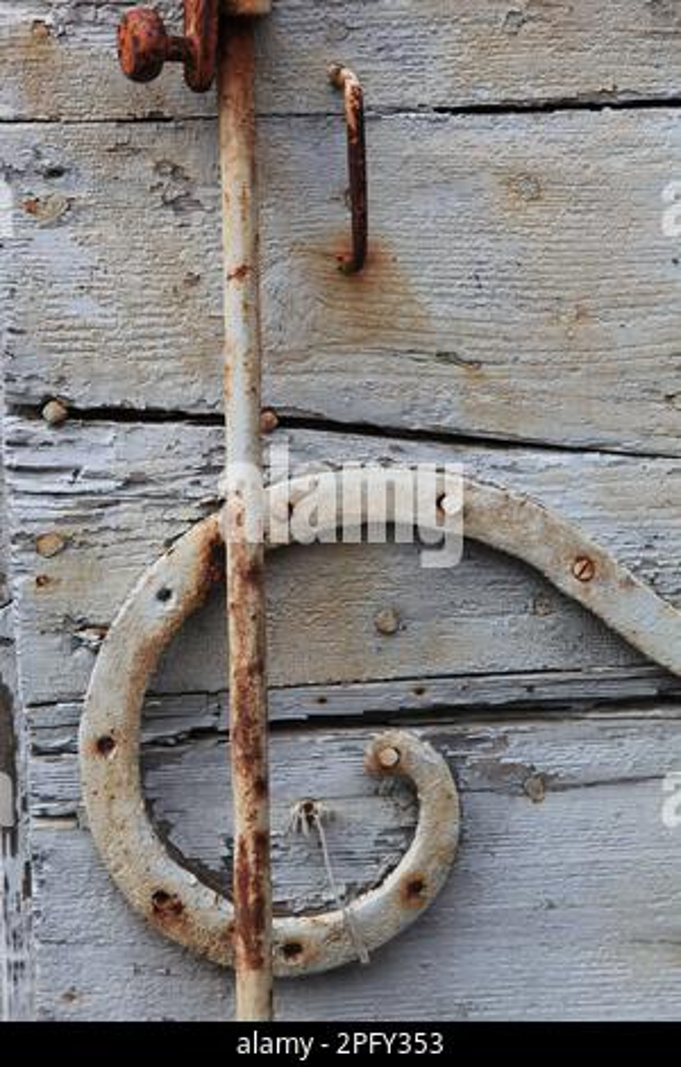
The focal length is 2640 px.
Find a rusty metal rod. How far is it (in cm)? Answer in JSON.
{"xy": [246, 518], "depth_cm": 110.7}
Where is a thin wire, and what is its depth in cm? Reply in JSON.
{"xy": [316, 822], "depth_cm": 119.1}
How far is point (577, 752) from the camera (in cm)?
120.0
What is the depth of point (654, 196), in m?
1.163
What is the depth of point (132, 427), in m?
1.158
